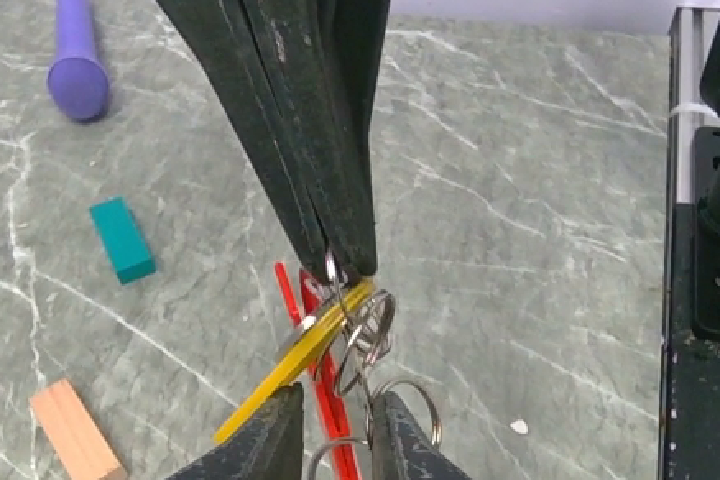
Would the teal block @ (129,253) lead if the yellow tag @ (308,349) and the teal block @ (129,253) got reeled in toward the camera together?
no
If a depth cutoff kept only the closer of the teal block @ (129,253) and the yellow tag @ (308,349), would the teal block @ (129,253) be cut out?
yes
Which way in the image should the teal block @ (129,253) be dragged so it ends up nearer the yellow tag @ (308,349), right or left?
right
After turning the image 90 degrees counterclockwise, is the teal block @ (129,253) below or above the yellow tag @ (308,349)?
below
